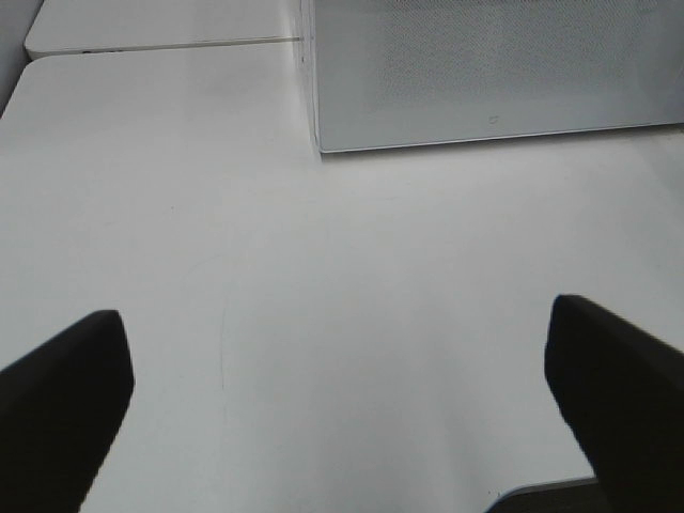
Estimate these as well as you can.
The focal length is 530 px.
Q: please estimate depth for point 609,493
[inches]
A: 3.9 in
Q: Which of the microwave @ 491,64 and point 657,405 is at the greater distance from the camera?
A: The microwave @ 491,64
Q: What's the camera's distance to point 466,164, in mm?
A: 538 mm
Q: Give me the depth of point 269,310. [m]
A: 0.427 m
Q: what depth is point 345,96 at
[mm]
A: 484 mm
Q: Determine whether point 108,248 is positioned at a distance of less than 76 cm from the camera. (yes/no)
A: Yes
